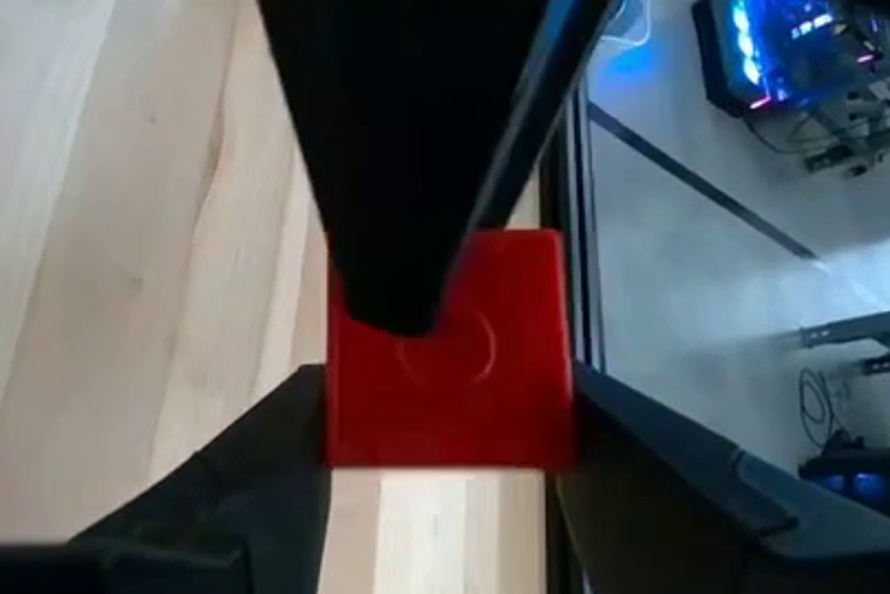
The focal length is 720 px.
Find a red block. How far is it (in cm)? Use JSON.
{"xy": [449, 398], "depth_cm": 9.3}
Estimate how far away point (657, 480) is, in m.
0.072
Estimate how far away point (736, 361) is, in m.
2.489
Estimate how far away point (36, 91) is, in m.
0.241
